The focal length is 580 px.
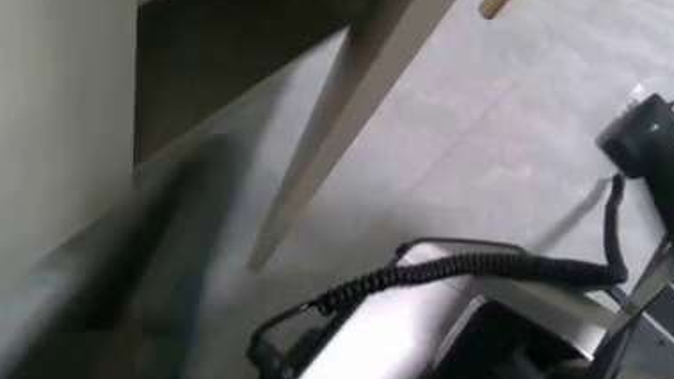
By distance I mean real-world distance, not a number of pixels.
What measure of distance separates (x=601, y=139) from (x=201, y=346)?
0.858 metres

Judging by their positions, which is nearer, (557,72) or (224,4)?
(224,4)

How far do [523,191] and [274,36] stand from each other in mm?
531

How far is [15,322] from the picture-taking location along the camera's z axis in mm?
666

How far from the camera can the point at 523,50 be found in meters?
1.102

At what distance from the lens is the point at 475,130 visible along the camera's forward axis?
0.993m

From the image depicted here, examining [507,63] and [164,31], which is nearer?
[164,31]

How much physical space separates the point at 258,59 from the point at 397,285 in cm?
31.7

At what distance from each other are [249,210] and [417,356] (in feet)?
1.103

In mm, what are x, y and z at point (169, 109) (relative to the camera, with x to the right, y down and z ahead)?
(-178, -87, 643)

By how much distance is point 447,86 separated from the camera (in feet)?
3.273

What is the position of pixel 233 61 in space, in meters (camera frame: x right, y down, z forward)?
(-0.118, -0.150, 0.688)

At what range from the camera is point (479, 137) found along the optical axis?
992 millimetres

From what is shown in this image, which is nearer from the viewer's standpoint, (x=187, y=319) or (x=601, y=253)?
(x=187, y=319)

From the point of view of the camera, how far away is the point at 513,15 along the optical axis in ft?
3.699

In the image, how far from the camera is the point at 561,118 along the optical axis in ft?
3.572

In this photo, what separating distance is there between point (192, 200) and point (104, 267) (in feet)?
0.445

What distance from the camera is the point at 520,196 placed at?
3.263ft

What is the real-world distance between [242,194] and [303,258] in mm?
121

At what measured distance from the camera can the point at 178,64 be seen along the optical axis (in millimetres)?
662

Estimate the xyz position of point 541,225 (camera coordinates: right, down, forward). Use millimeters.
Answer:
(363, 63, 993)
